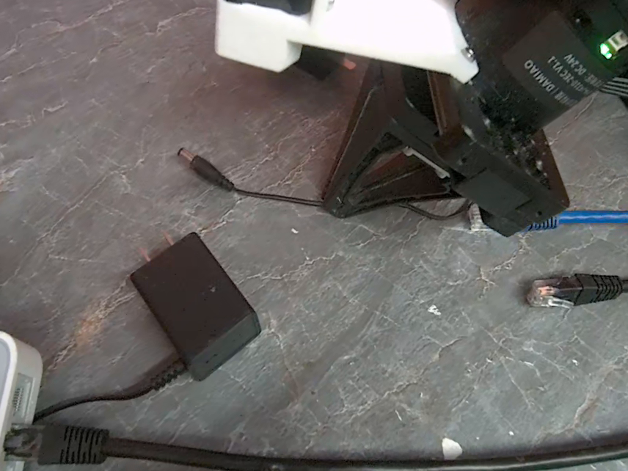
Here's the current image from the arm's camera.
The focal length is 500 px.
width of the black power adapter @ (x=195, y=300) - 3.4 centimetres.
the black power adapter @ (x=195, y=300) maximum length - 5.3 centimetres.
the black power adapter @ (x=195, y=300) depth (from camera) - 21.2 centimetres.
